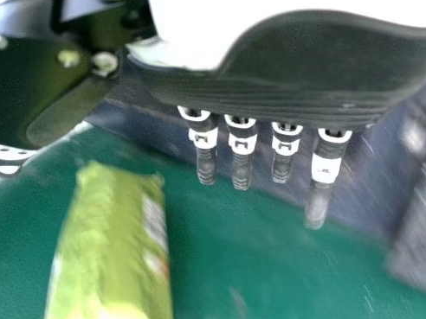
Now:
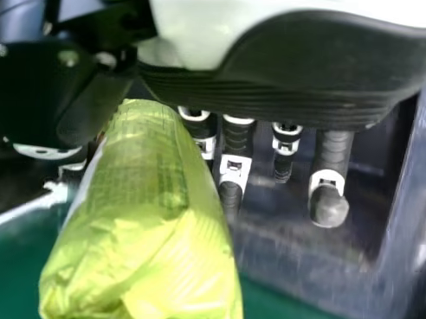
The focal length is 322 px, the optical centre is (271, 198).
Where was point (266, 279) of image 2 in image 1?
[262, 185]
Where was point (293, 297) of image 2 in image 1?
[287, 201]
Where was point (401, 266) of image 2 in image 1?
[383, 174]
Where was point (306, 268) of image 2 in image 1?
[296, 174]
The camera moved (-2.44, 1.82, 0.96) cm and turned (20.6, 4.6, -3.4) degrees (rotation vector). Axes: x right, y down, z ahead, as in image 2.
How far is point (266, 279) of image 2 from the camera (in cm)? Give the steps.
Match in image 1: (262, 185)
Lens distortion: small
With the camera's turn undone = (262, 185) rotated by (-20.6, -4.6, 3.4) degrees = (232, 303)
Parallax in x = 232 - 266 = -34 px
Pixels from centre = 232 - 271 = -39 px
Depth = (focal length · move right - pixels from centre · move ahead) / parallax = (322 · (-2.44) - (-39) · 0.96) / (-34) = (-785.68 - (-37.44)) / (-34) = -748.24 / (-34) = 22.0 cm
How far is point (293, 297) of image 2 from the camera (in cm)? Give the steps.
Match in image 1: (287, 201)
Lens distortion: small
With the camera's turn undone = (287, 201) rotated by (-20.6, -4.6, 3.4) degrees = (257, 323)
Parallax in x = 257 - 293 = -36 px
Pixels from centre = 257 - 271 = -14 px
Depth = (focal length · move right - pixels from centre · move ahead) / parallax = (322 · (-2.44) - (-14) · 0.96) / (-36) = (-785.68 - (-13.44)) / (-36) = -772.24 / (-36) = 21.5 cm
